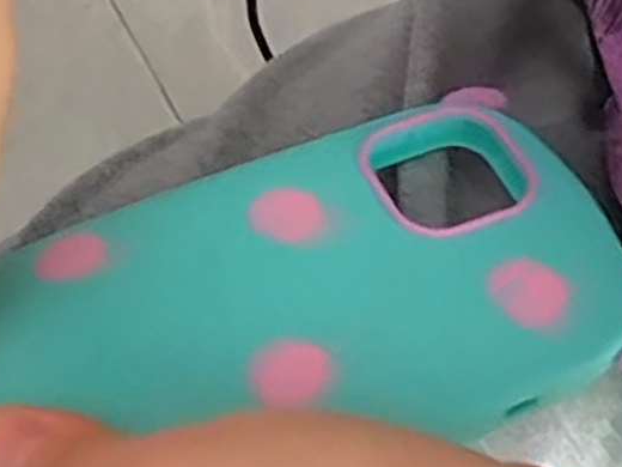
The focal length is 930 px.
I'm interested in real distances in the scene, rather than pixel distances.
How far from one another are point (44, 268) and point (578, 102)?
0.506ft

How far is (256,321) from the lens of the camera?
0.604 feet

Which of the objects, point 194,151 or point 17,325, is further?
point 194,151

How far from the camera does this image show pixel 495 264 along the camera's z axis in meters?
0.190

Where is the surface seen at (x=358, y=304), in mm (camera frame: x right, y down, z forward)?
(10, 14, 185)

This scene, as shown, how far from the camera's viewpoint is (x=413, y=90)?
24.0cm

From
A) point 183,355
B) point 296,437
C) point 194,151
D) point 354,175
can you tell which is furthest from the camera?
point 194,151

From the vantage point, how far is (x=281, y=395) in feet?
0.566

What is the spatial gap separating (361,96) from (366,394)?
106mm

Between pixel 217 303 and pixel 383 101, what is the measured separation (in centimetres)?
8.7

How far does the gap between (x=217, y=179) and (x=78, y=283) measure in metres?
0.039

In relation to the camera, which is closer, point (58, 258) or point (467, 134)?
point (58, 258)

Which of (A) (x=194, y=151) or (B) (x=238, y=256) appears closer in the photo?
(B) (x=238, y=256)

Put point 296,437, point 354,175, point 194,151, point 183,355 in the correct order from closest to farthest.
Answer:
point 296,437, point 183,355, point 354,175, point 194,151

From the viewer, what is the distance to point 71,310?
0.620 feet

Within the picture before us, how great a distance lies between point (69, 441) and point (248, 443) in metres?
0.044

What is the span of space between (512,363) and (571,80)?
11.9cm

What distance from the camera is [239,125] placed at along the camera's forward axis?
9.98 inches

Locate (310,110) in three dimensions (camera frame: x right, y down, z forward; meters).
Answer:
(0.000, -0.033, 0.253)

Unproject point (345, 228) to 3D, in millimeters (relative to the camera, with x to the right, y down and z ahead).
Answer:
(7, -1, 198)

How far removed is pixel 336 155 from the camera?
0.213m

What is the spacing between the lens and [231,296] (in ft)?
0.622

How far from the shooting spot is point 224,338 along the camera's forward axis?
0.182m
